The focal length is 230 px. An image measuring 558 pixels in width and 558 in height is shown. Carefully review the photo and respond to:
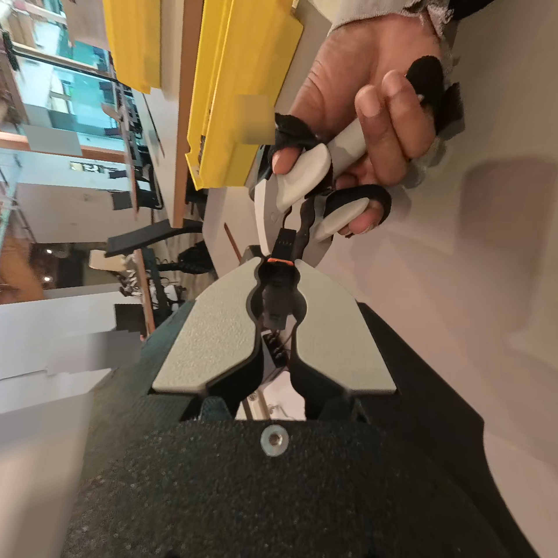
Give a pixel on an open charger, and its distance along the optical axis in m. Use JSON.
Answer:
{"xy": [274, 347], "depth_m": 0.450}

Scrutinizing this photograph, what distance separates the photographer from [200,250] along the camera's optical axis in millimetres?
2585

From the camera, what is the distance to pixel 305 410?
39.9cm

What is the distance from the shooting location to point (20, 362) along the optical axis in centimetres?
354.4

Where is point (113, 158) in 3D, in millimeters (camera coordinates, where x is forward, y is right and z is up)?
(4445, -3137, 2293)

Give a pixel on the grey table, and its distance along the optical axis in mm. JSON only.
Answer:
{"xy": [452, 271], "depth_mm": 202}

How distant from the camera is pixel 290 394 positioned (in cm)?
44.0

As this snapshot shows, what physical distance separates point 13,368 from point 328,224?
5.36 m

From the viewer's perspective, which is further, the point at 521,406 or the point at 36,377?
the point at 36,377

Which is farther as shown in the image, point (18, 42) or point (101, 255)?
point (18, 42)

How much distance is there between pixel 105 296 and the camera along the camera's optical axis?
15.118ft

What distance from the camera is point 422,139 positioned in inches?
5.87

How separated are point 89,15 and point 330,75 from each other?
1.40 meters

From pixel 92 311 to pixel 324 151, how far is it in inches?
217.19

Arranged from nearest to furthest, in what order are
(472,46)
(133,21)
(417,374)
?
(417,374), (472,46), (133,21)

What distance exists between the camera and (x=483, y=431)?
0.627 feet

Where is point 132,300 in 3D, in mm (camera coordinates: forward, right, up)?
(4522, -2826, -413)

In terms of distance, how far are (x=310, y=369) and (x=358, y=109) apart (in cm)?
15.8

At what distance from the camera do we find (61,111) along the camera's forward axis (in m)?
4.64
